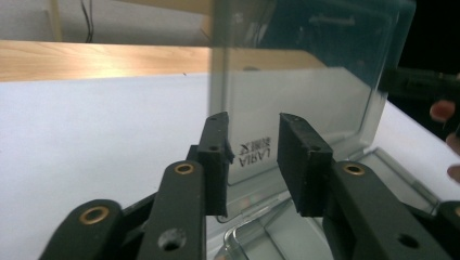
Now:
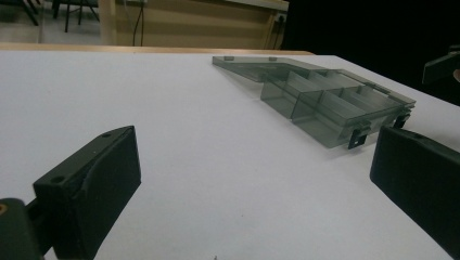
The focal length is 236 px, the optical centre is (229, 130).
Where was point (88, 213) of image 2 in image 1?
on the gripper
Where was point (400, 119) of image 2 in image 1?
out of view
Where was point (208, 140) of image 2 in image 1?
out of view
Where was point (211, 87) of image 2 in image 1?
hidden
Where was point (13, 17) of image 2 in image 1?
out of view
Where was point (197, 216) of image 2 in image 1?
out of view
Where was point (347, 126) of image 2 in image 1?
out of view
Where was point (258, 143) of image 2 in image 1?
out of view
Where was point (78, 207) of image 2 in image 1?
on the gripper
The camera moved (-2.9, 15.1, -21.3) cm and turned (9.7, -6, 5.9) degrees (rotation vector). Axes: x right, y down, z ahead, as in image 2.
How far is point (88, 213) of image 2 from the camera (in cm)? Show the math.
Match in image 1: it moves with the camera, so can't triangulate
Depth by eye ≈ 5.9 cm
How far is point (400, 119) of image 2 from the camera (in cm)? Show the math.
Match in image 1: out of view, so can't triangulate
Depth by eye ≈ 32.5 cm
